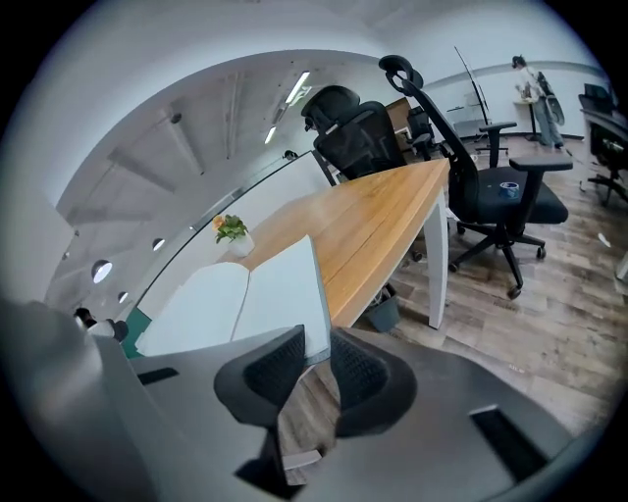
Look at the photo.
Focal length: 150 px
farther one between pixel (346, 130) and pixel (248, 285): pixel (346, 130)
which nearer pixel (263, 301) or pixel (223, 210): pixel (263, 301)
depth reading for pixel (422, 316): 27.4 inches
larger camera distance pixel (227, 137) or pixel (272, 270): pixel (227, 137)
